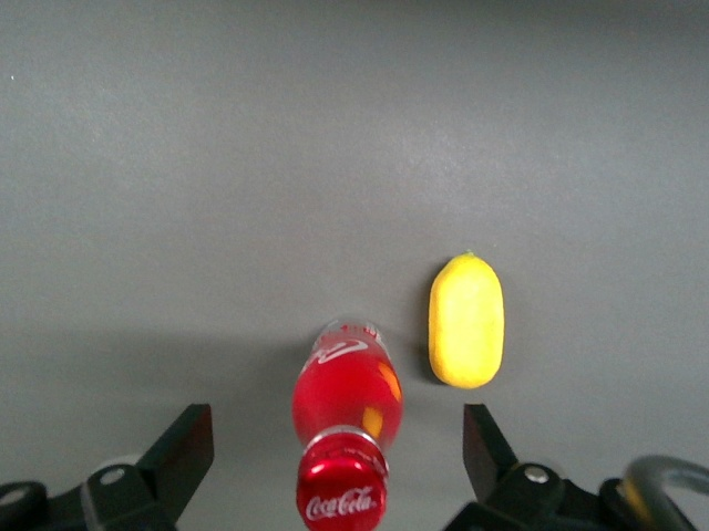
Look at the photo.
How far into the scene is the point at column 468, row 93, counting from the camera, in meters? approximately 0.304 meters
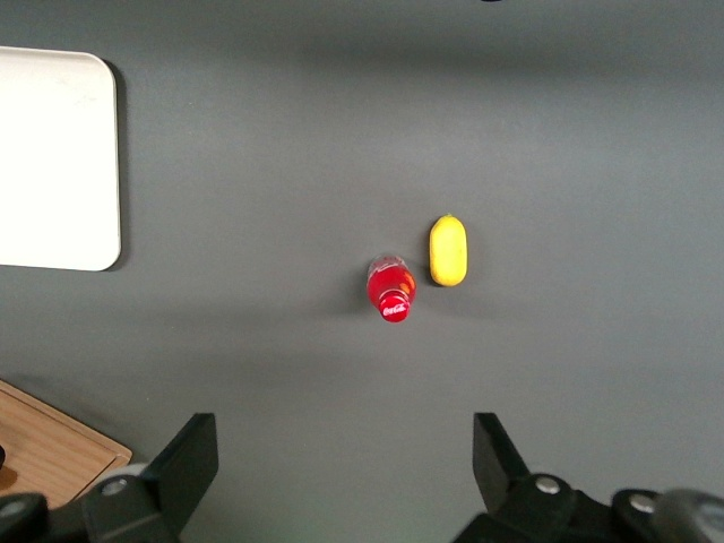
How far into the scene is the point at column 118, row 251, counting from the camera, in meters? approximately 0.574 meters
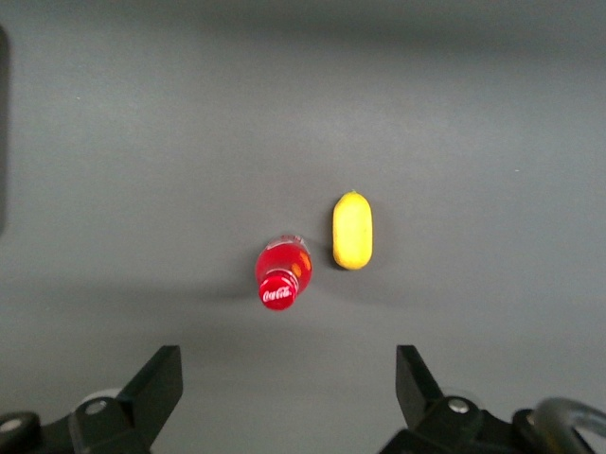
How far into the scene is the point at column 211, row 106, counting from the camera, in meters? approximately 0.429 meters
